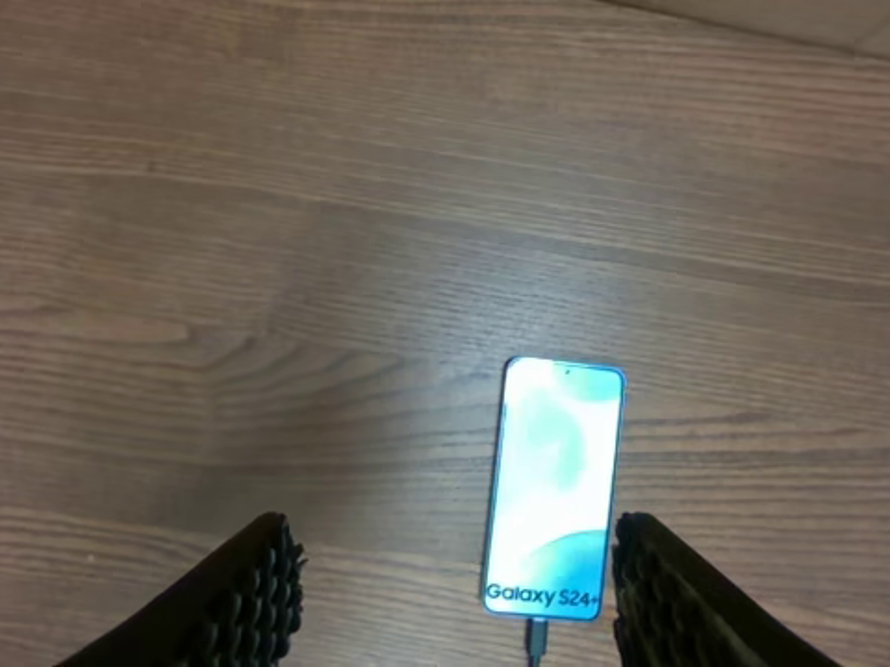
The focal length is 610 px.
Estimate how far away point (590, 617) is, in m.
0.373
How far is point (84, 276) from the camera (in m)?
0.363
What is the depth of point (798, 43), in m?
0.412
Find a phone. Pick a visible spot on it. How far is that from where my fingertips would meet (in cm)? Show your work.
Where the fingertips would meet: at (433, 548), depth: about 9.5 cm
Phone: at (562, 395), depth: about 37.8 cm
Ahead = object depth - fingertip depth = 37.8 - 9.5 = 28.3 cm
Right of the fingertips: about 7.8 cm
Down from the fingertips: about 0.4 cm
Straight-line distance = sqrt(ahead^2 + right^2 + down^2) = sqrt(28.3^2 + 7.8^2 + 0.4^2) = 29.4 cm
